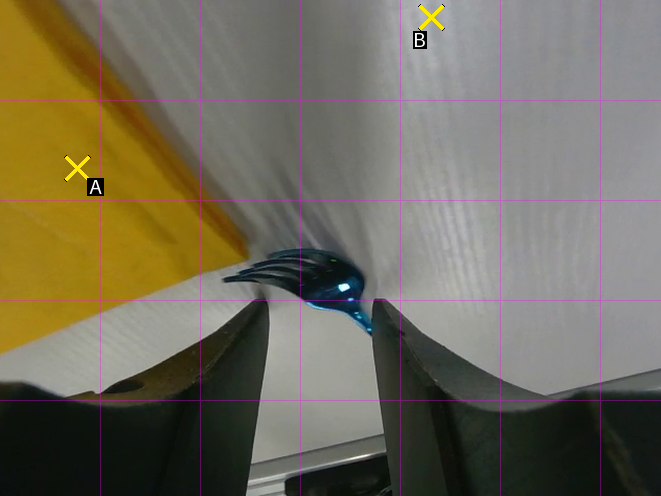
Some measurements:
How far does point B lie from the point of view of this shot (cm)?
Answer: The range from the camera to point B is 8.6 cm.
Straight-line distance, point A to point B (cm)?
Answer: The straight-line distance between point A and point B is 9.0 cm.
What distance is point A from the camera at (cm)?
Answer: The distance between the lens and point A is 10.1 cm.
